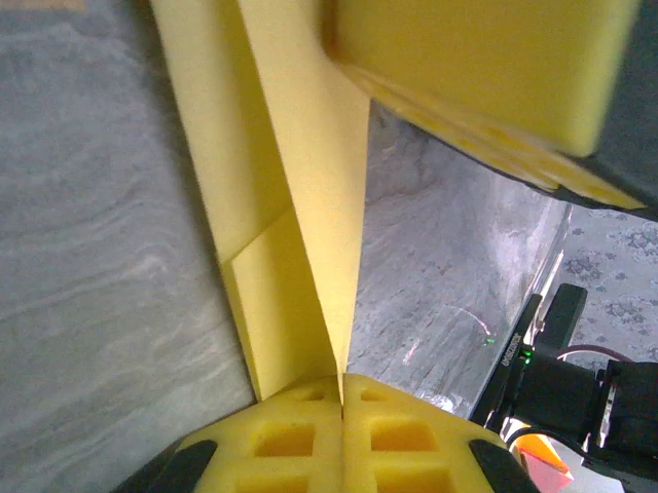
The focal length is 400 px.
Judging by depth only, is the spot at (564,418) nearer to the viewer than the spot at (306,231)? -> No.
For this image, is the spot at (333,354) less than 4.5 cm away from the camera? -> No.
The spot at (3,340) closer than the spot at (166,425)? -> Yes.
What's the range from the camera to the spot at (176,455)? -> 5.9 cm.
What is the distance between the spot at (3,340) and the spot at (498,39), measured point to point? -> 6.6 cm.
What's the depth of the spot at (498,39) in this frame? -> 5.0 cm.
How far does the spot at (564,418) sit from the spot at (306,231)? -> 33.0 cm.
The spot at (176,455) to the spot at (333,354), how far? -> 4.0 cm.
